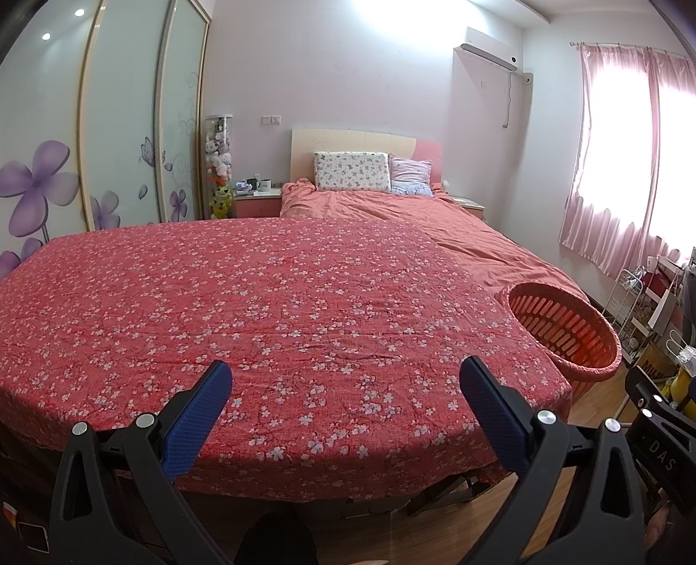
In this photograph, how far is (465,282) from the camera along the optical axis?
44.1 centimetres

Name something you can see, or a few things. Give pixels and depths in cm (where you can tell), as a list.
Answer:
- wardrobe [124,140]
- cloth [267,313]: 32.4 cm

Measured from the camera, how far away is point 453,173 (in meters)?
2.713

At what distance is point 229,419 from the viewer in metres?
0.191

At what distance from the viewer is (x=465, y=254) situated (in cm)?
128.3

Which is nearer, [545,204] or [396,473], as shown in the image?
[396,473]

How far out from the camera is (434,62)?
206.0 centimetres

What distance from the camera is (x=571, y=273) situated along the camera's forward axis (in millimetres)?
2084

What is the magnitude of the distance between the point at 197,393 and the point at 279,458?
13.0 centimetres

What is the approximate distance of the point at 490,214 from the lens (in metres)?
3.038

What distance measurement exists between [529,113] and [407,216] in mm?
2408

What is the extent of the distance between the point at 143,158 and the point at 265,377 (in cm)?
174.4

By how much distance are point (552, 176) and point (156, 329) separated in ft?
10.889

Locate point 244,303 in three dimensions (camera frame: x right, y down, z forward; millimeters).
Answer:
(-133, 27, 336)

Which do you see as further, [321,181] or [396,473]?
[321,181]

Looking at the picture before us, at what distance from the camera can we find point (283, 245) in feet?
1.665

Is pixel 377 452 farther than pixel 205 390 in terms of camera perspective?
Yes

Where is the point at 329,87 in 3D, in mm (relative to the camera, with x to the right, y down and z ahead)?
(-173, -1805, 2084)
